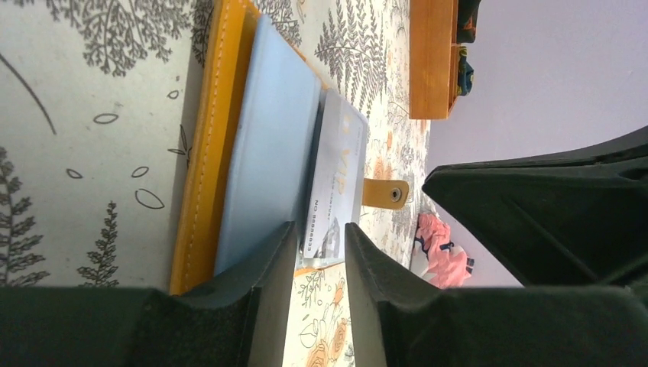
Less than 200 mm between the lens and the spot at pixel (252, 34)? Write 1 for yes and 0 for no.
1
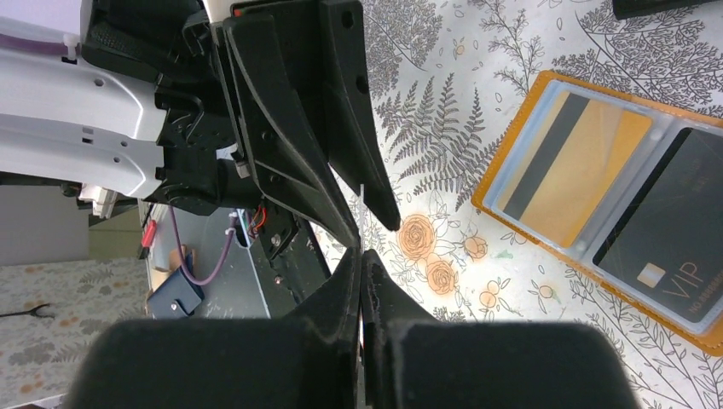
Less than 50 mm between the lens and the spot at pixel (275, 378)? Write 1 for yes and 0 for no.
1
